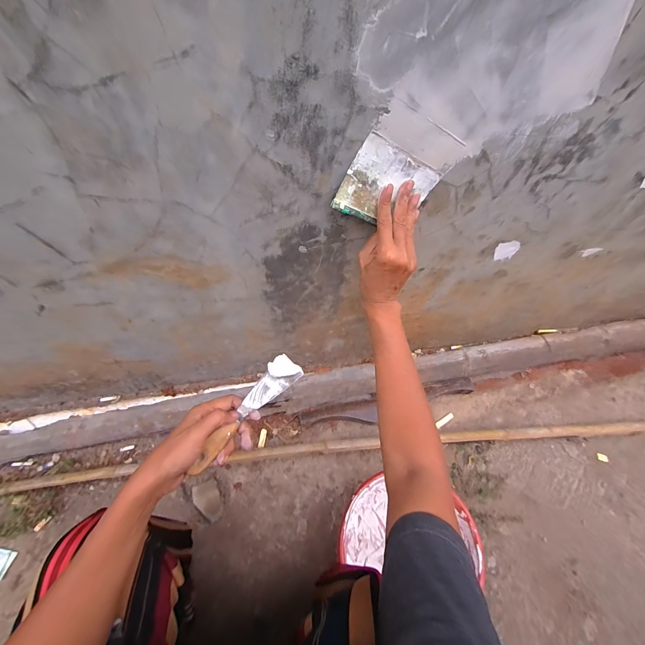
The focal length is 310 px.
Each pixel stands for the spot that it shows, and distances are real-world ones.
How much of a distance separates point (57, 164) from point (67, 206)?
1.88 inches

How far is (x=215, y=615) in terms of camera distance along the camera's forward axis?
577 millimetres

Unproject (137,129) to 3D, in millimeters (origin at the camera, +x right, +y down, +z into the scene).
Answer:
(-167, -174, 282)

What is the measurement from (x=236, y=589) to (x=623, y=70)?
3.105 ft

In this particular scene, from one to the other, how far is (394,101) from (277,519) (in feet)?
2.414

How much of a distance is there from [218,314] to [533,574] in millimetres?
804

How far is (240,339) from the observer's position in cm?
61.3

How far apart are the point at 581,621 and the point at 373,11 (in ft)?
3.306

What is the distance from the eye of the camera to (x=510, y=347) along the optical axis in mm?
811

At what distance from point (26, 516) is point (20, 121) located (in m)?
0.754

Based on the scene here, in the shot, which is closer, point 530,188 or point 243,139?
point 243,139

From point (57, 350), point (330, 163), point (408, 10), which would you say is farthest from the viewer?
point (57, 350)

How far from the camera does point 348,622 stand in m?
0.304

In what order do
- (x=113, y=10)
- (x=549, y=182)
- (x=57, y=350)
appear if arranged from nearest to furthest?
(x=113, y=10) → (x=549, y=182) → (x=57, y=350)

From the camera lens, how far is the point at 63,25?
0.222 metres

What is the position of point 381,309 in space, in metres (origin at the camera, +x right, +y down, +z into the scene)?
(0.078, -0.018, 0.416)

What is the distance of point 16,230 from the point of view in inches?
13.19

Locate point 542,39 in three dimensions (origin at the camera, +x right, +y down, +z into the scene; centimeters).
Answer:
(20.1, -25.8, 28.5)

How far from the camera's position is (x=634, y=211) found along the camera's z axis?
51.1cm

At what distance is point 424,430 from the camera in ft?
1.177

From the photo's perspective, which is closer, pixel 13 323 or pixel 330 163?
pixel 330 163

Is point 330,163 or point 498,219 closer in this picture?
point 330,163

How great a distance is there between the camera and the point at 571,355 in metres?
0.870
